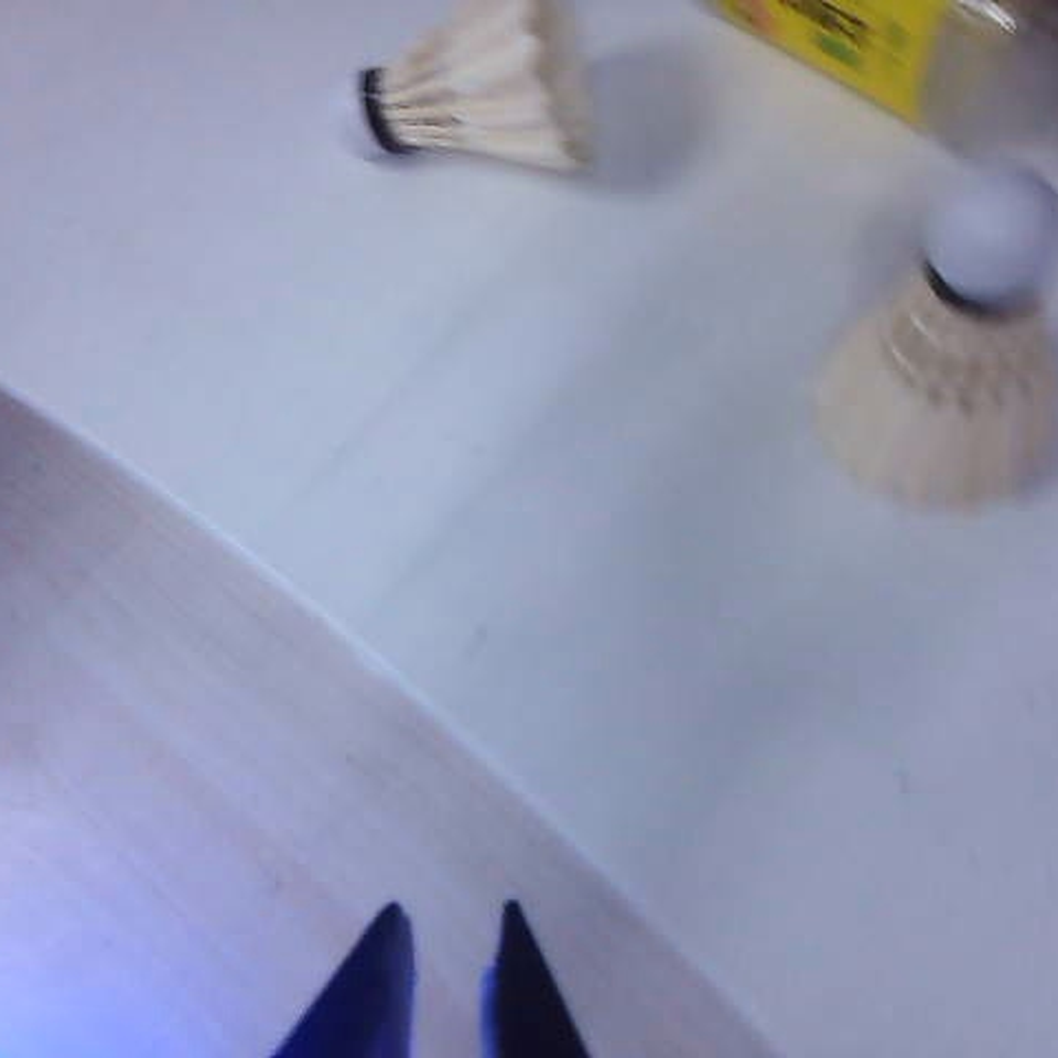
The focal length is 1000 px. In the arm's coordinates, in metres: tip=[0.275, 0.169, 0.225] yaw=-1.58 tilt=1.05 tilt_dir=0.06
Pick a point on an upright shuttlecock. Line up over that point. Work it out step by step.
Upright shuttlecock: pixel (948, 355)
Where the gripper would land: (612, 1018)
Error right in the picture ≈ 0.086 m
Error up in the picture ≈ 0.134 m
Picture right, in the arm's axes = (cos(yaw), sin(yaw)) = (cos(-1.58), sin(-1.58)) = (-0.009, -1.000)
Picture up, in the arm's axes = (-sin(yaw), cos(yaw)) = (1.000, -0.009)
Move = error right × picture right + error up × picture up = 0.086 × (-0.009, -1.000) + 0.134 × (1.000, -0.009) = (0.133, -0.087) m
Goal = tip + move = (0.275, 0.169) + (0.133, -0.087) = (0.408, 0.082) m
Distance to move = √(0.133² + (-0.087)²) = 0.159 m
Lined up already (within 0.02 m)? 0.159 ≥ 0.02, so no
